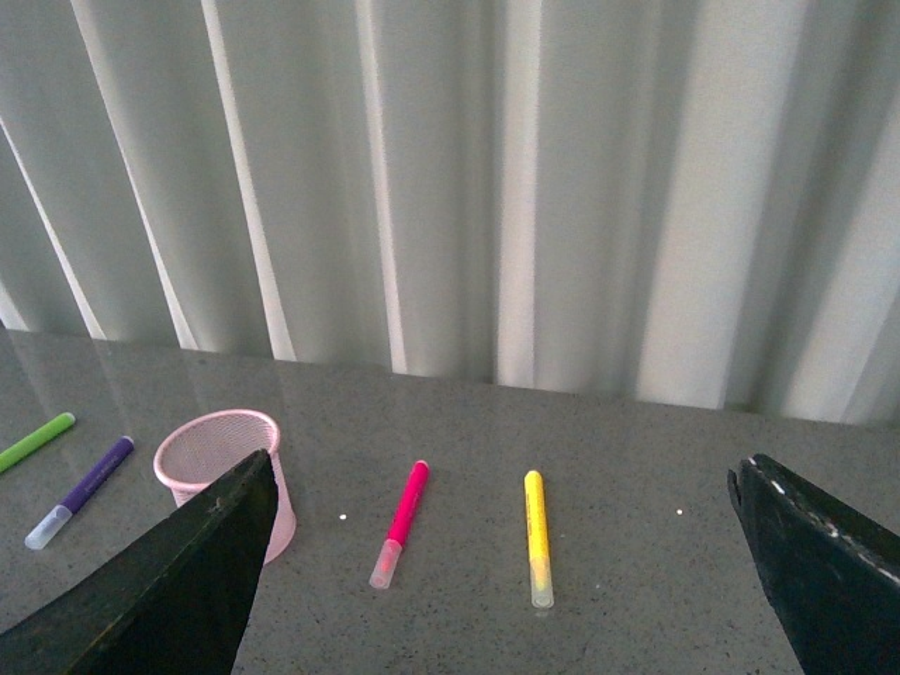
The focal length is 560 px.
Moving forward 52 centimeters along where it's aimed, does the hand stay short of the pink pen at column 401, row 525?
no

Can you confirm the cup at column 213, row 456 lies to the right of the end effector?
no

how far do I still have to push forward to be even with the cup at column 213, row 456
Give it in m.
0.270

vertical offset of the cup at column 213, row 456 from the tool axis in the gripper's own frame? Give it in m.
0.236 down

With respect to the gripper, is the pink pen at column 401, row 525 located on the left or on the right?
left

